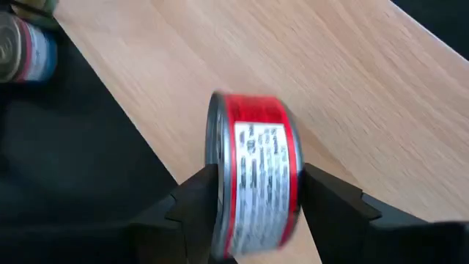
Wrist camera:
Are my fingertips within 3 cm of the red-labelled tin seen at column 256, row 172? True or false?
True.

